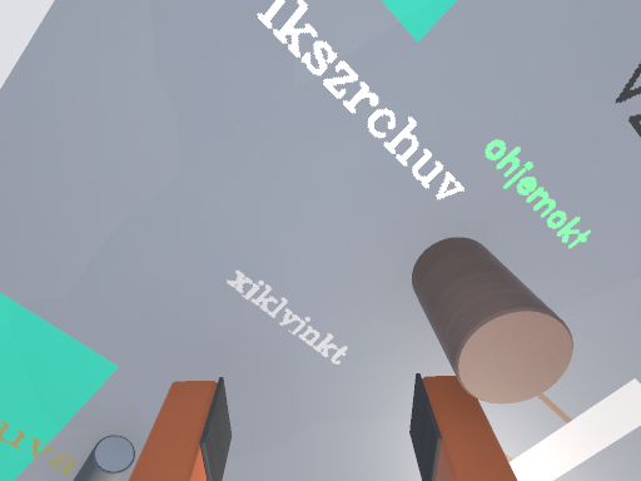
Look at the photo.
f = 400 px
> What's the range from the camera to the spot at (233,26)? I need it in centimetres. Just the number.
10
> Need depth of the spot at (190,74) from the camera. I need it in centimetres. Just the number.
10
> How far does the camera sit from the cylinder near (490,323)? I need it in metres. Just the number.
0.08
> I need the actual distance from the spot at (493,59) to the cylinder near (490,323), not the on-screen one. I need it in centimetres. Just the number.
7
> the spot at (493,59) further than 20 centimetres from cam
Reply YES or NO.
NO
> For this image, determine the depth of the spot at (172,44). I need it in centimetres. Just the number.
10
